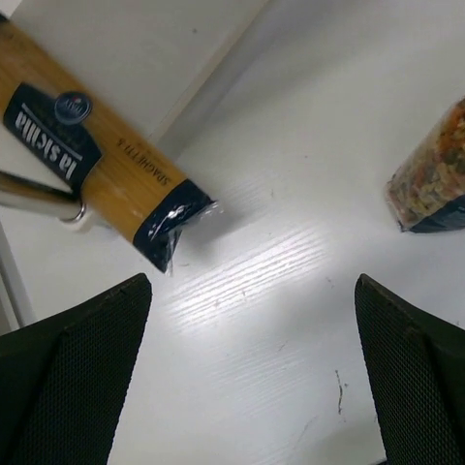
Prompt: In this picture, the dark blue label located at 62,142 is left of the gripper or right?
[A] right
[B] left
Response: [B]

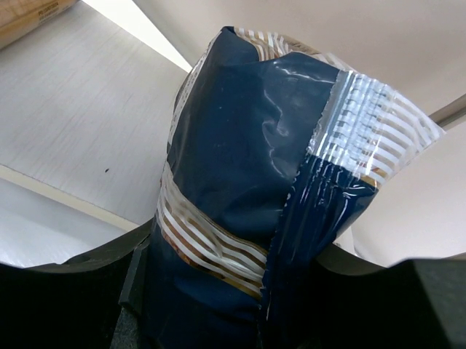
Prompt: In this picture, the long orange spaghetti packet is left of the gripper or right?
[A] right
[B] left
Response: [B]

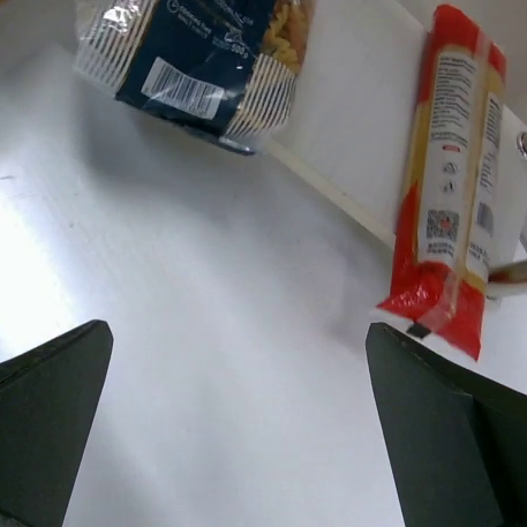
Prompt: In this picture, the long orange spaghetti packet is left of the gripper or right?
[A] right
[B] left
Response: [A]

